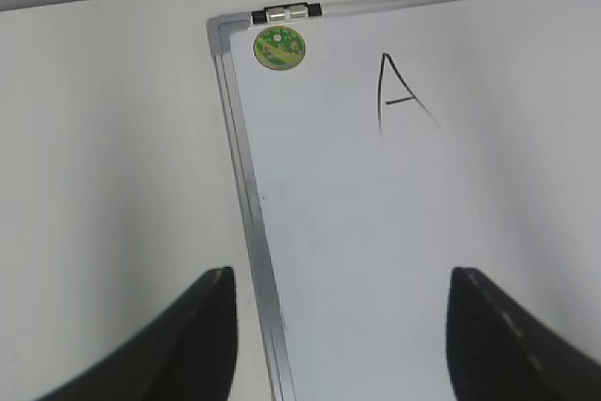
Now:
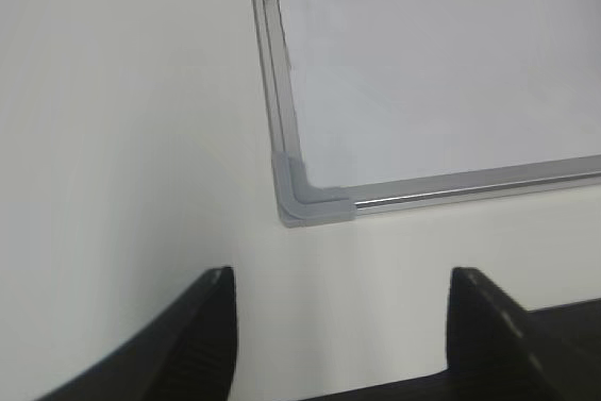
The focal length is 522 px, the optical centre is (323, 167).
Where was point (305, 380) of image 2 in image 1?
out of view
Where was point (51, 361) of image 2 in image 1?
out of view
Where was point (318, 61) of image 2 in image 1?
[307, 320]
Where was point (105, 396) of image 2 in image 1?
on the gripper
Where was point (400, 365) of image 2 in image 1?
out of view
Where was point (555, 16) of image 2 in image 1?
[492, 262]
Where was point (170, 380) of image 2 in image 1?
on the gripper
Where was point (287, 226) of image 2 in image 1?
out of view
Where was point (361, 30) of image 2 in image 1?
[339, 286]
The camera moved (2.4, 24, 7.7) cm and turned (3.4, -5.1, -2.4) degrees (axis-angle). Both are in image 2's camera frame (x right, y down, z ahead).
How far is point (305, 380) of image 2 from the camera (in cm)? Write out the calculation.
Same point in image 1: out of view, so can't triangulate
Depth by eye: about 29.6 cm
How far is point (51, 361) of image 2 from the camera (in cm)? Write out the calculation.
Same point in image 1: out of view, so can't triangulate
Depth by eye: about 29.7 cm
